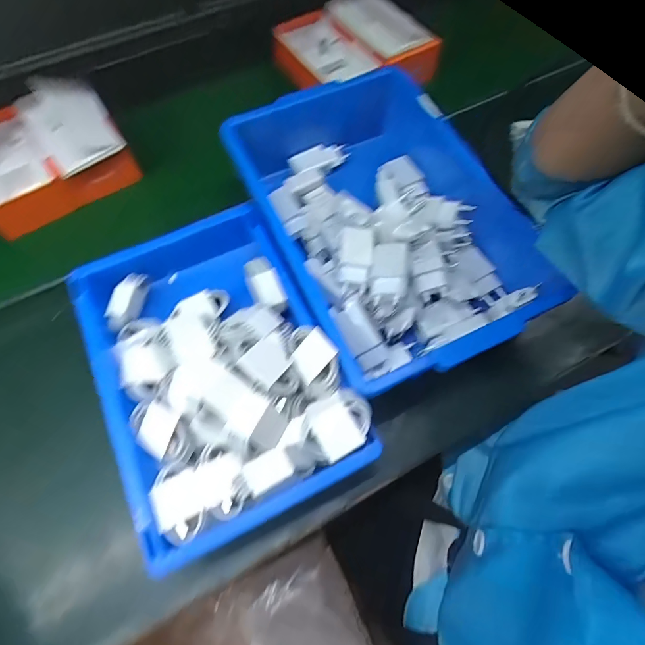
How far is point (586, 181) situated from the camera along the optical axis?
29.8cm

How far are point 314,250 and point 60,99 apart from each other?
0.404 m

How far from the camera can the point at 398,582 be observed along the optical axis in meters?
0.483

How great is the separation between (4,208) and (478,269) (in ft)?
1.921

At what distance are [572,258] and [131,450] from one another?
40.2 centimetres

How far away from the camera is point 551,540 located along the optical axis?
258 millimetres

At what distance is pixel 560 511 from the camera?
26.6 cm

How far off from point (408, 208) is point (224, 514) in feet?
1.220

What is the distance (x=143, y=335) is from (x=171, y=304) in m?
0.082

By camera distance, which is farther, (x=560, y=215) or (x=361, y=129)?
(x=361, y=129)

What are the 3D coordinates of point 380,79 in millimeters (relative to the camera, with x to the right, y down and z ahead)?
(65, -271, 441)

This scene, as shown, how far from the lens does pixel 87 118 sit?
543mm

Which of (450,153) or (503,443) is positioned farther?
(450,153)

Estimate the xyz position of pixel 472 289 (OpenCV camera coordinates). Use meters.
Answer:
(0.165, -0.036, 0.433)

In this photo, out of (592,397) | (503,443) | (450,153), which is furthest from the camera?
(450,153)

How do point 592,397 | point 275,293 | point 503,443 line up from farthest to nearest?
1. point 275,293
2. point 503,443
3. point 592,397

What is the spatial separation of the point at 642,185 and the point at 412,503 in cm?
40.5

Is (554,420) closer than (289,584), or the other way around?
(554,420)

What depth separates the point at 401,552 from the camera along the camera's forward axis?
48.6 cm

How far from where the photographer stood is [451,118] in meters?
0.608

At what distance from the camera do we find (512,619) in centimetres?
26.3

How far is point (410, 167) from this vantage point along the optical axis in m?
0.509

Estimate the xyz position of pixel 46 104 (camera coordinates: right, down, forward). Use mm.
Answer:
(-366, -289, 523)
